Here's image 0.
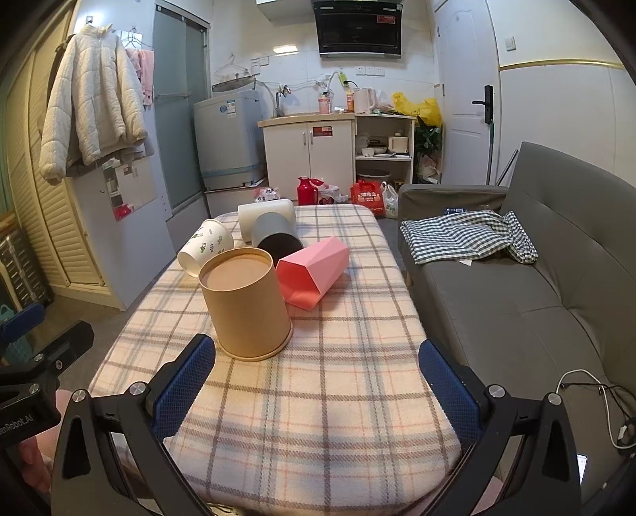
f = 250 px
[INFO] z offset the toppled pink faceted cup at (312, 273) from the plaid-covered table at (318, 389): 6.3 cm
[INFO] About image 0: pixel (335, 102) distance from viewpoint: 184.9 cm
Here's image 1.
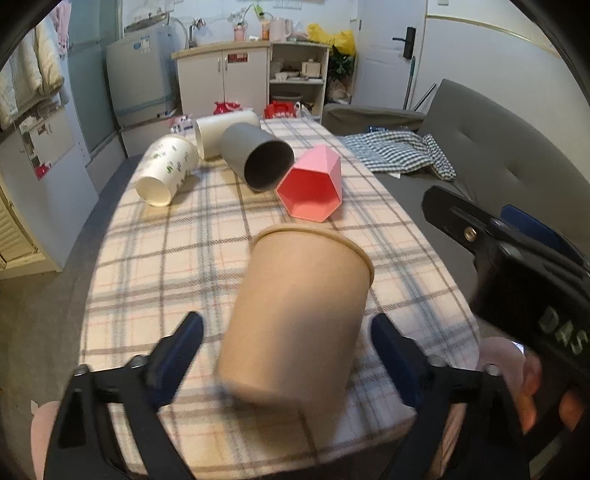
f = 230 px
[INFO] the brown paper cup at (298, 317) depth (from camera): 9.2 cm
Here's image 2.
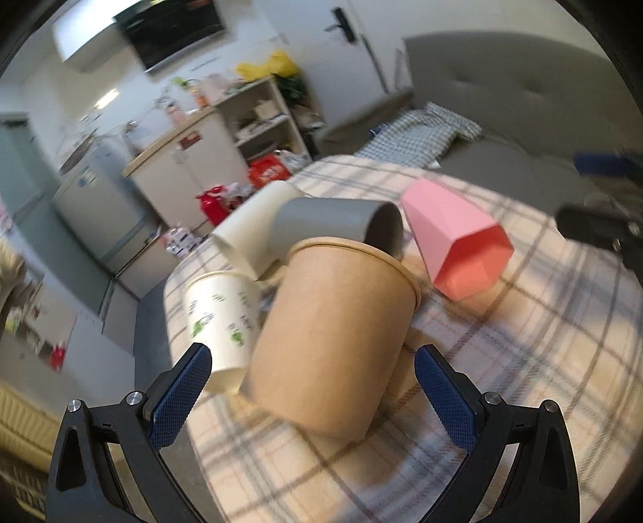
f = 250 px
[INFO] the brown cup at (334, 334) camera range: 10.4 cm
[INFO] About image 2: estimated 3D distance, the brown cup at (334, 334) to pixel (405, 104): 116.5 cm
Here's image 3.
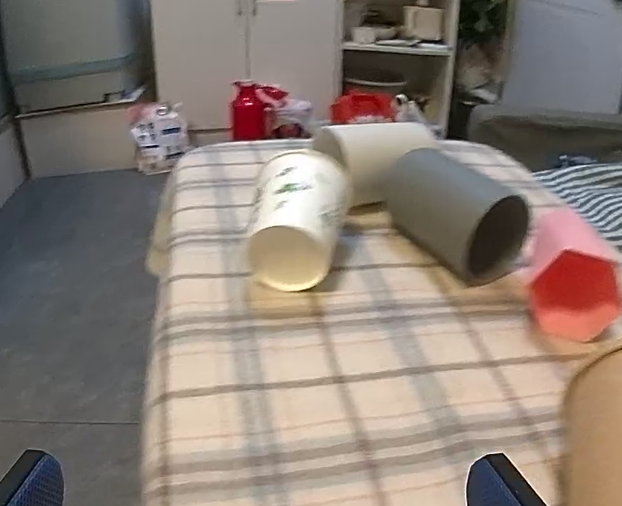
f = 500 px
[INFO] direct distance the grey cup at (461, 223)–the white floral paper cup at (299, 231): 10.9 cm
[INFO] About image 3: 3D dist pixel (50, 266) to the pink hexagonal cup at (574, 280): 132.5 cm
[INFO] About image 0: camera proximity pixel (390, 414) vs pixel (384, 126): pixel (390, 414)
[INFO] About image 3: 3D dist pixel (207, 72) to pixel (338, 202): 166.2 cm
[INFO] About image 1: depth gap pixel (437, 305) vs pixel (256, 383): 10.6 cm
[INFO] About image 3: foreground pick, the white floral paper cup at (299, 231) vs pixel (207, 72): the white floral paper cup at (299, 231)
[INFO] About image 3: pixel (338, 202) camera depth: 33.8 cm
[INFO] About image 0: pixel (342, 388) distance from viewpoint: 20.1 cm
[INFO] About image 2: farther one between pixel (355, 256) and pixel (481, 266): pixel (481, 266)
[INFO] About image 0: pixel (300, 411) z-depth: 18.4 cm
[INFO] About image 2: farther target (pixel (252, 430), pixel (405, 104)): pixel (405, 104)
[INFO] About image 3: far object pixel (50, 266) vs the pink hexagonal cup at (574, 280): pixel (50, 266)
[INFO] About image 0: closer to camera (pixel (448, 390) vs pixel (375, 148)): pixel (448, 390)
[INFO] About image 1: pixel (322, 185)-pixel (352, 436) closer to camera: pixel (352, 436)
